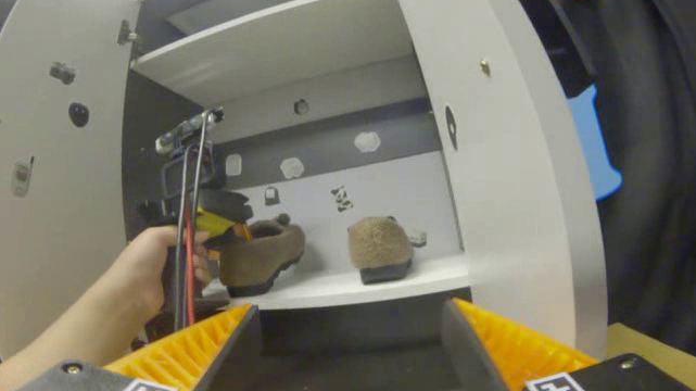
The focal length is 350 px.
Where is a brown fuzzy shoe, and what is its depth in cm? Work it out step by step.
Location: (377, 241)
Edges: (349, 253), (411, 243)
Apparent span = √((411 − 349)² + (253 − 243)²) = 63 px
Actual span ≈ 7.2 cm
Distance = focal length × actual span ÷ apparent span = 350 × 7.2 ÷ 63 = 40.0 cm
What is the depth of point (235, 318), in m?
0.126
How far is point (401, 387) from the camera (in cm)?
38.7
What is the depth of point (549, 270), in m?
0.123
